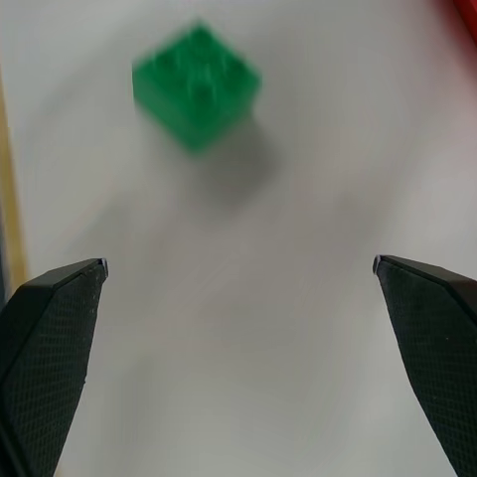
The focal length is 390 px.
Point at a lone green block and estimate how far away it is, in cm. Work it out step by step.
Location: (196, 86)
Edge pixels: (156, 51), (236, 122)
Span in pixels = √((236 - 156)² + (122 - 51)²) = 107 px
Actual span ≈ 4.1 cm
Distance = focal length · actual span / span in pixels = 390 · 4.1 / 107 = 14.9 cm
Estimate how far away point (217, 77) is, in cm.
14.3
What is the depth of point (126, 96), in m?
0.158
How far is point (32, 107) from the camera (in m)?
0.154
